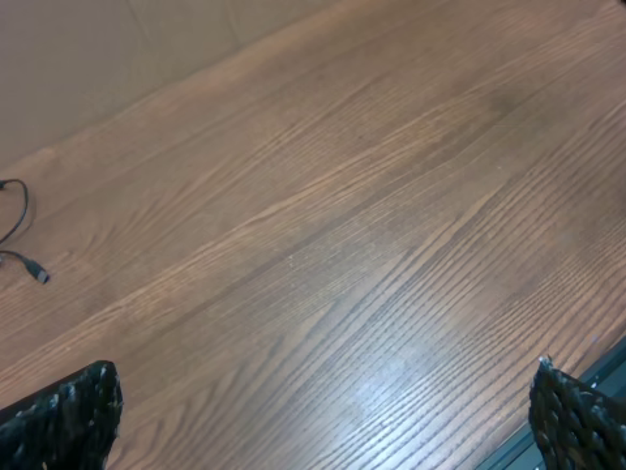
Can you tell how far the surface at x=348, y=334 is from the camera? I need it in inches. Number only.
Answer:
17.3
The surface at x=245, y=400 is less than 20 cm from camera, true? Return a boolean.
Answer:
false
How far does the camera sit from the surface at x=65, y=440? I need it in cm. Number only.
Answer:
7.9
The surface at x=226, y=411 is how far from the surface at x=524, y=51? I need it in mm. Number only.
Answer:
666
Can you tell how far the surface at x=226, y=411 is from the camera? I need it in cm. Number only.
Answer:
41.7
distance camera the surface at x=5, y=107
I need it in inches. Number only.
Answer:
26.0
